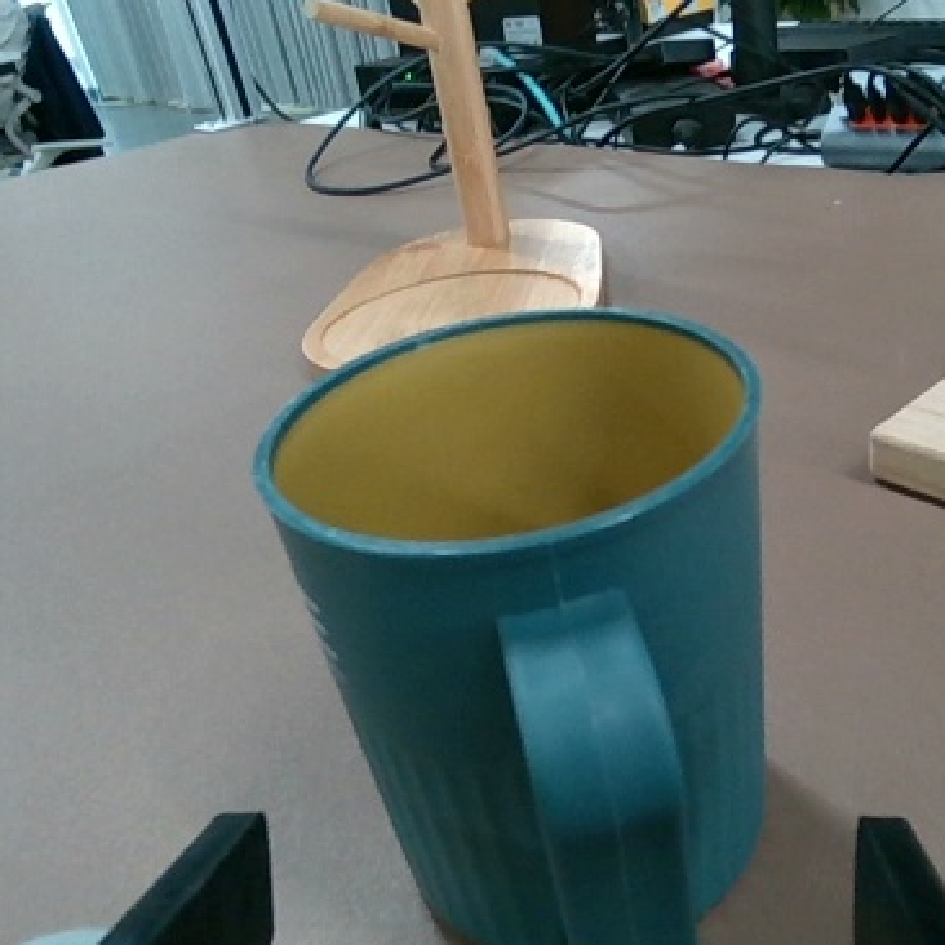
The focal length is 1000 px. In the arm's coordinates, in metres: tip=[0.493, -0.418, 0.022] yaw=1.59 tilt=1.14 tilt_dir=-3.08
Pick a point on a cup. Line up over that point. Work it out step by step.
Cup: at (517, 504)
Going straight down, the gripper lands at: (562, 874)
Error right in the image ≈ -0.009 m
Error up in the image ≈ 0.073 m
Image right, in the arm's axes = (cos(yaw), sin(yaw)) = (cos(1.59), sin(1.59)) = (-0.019, 1.000)
Image up, in the arm's axes = (-sin(yaw), cos(yaw)) = (-1.000, -0.019)
Move = error right * image right + error up * image up = -0.009 * (-0.019, 1.000) + 0.073 * (-1.000, -0.019) = (-0.073, -0.010) m
Goal = tip + move = (0.493, -0.418) + (-0.073, -0.010) = (0.420, -0.428) m
Length of the move = sqrt((-0.073)^2 + (-0.010)^2) = 0.074 m
Lined up before moving (within 0.02 m)? 0.074 >= 0.02, so no
